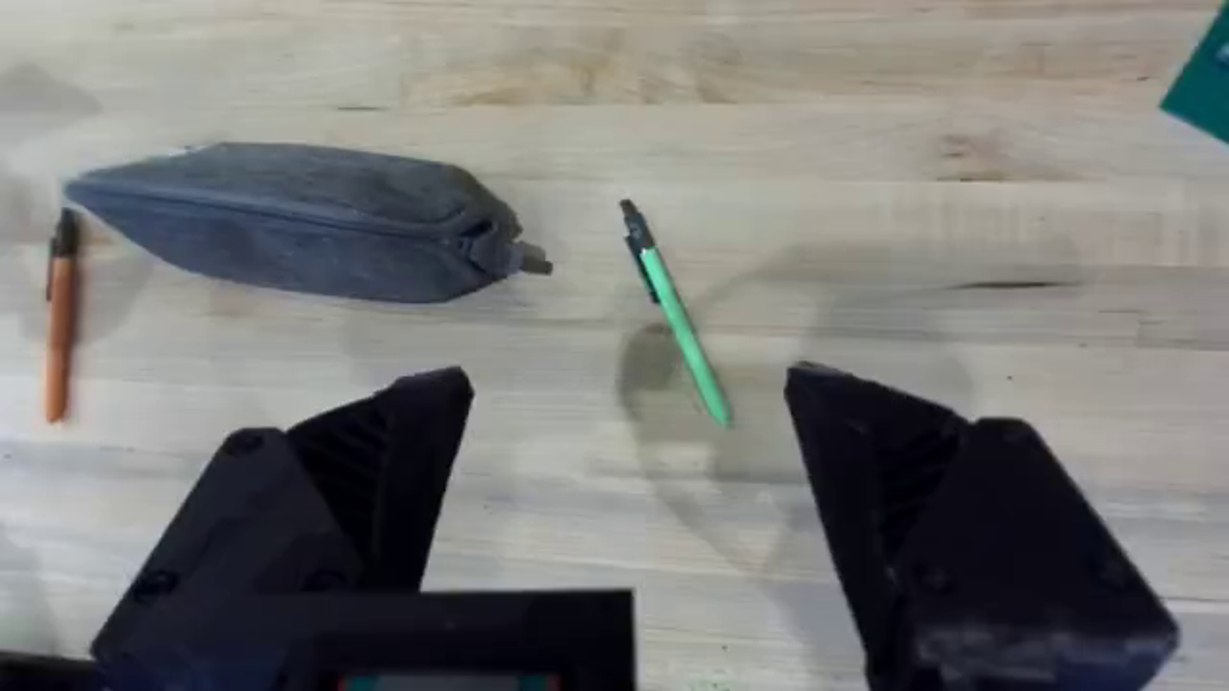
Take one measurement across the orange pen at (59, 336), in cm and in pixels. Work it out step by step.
Actual size ~ 14.4 cm
Edges: (57, 421), (64, 210)
Size in the image = sqrt((64 - 57)**2 + (421 - 210)**2) = 211 px
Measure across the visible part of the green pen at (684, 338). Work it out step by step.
Actual size ~ 14.8 cm
Edges: (622, 202), (725, 428)
Size in the image = sqrt((725 - 622)**2 + (428 - 202)**2) = 248 px
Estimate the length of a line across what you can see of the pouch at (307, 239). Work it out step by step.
Actual size ~ 8.4 cm
Edges: (301, 289), (319, 148)
Size in the image = sqrt((319 - 301)**2 + (289 - 148)**2) = 142 px
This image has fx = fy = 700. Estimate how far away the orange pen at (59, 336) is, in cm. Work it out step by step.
Depth = focal length * actual size / size in the image = 700 * 14.4 / 211 = 47.8 cm
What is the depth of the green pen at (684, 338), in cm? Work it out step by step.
Depth = focal length * actual size / size in the image = 700 * 14.8 / 248 = 41.8 cm
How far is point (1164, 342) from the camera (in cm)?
38.5
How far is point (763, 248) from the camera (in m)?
0.414
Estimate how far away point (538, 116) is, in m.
0.430
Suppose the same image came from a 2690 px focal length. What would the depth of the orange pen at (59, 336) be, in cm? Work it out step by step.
Depth = focal length * actual size / size in the image = 2690 * 14.4 / 211 = 183.6 cm
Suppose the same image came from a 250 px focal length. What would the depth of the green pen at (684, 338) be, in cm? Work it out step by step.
Depth = focal length * actual size / size in the image = 250 * 14.8 / 248 = 14.9 cm
